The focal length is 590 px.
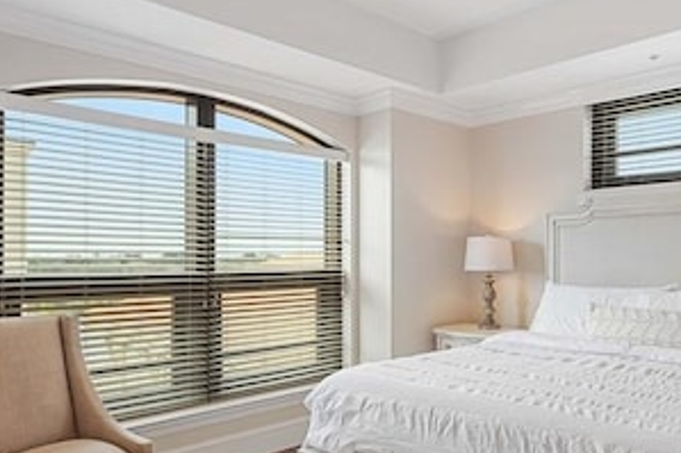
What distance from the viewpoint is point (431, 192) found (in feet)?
14.4

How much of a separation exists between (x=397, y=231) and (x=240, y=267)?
3.58ft

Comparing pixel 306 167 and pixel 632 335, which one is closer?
pixel 632 335

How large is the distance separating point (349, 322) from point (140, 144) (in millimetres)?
1852

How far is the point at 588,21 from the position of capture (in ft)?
10.5

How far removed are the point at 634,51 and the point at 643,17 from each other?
218 millimetres

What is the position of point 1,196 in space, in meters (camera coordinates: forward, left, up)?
(3.16, 1.60, 0.13)

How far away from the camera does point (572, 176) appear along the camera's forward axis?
3930 millimetres

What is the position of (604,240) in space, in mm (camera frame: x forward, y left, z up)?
(3625, -1753, -89)

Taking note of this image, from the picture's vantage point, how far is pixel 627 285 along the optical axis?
3.45 meters

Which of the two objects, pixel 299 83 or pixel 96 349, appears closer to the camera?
pixel 96 349

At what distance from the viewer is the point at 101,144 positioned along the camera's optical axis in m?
3.45

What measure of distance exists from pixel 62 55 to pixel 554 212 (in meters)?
3.09

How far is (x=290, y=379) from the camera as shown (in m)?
4.11

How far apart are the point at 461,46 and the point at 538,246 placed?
152 centimetres

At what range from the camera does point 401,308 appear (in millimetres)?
4122

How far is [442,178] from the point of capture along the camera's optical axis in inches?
176

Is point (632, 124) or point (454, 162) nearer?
point (632, 124)

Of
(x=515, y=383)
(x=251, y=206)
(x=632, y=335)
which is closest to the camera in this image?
(x=515, y=383)

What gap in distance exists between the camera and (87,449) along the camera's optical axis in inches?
105

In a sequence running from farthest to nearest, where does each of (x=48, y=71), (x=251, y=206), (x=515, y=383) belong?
(x=251, y=206) → (x=48, y=71) → (x=515, y=383)

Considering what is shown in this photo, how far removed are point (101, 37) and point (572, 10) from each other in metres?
2.58

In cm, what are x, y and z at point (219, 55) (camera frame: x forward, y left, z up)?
(360, 65, 98)
